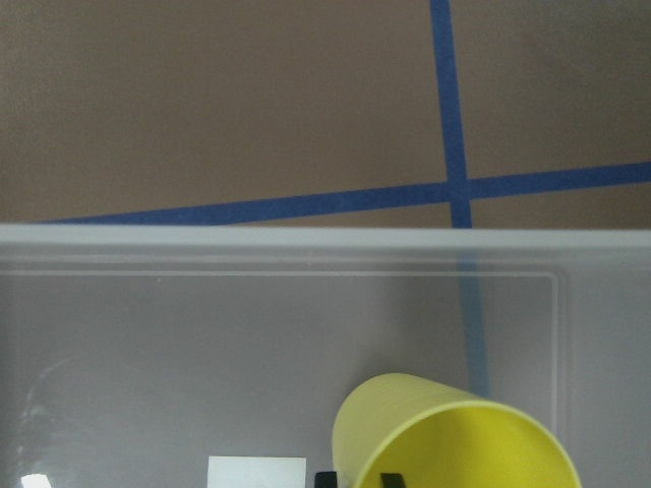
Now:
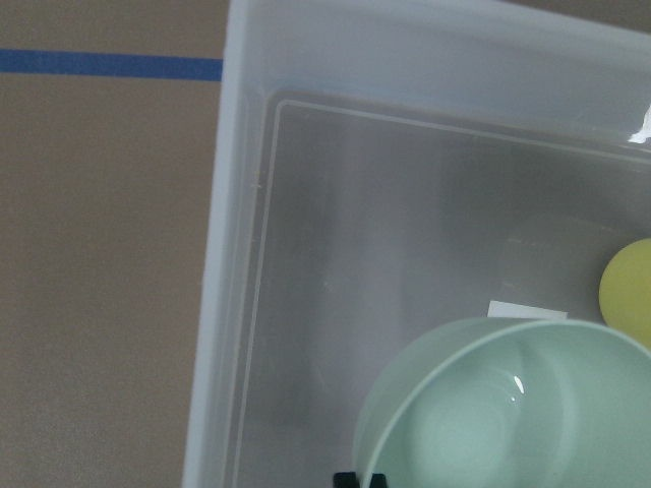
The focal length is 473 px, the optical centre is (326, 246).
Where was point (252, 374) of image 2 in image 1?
out of view
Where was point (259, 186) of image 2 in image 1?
out of view
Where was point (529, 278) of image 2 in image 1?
[252, 425]
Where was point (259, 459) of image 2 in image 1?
out of view
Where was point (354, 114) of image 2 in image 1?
[18, 274]
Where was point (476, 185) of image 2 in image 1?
[170, 330]
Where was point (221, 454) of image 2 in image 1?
out of view
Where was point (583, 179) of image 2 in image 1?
[298, 306]
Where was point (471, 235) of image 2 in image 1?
[173, 386]
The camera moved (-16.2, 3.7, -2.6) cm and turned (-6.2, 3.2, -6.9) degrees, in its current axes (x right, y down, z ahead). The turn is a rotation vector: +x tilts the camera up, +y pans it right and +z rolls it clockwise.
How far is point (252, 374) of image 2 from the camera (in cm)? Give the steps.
Match in image 1: out of view, so can't triangulate
Estimated depth ≈ 23.6 cm
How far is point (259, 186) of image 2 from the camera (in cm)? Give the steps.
Match in image 1: out of view, so can't triangulate
Estimated depth ≈ 22.6 cm
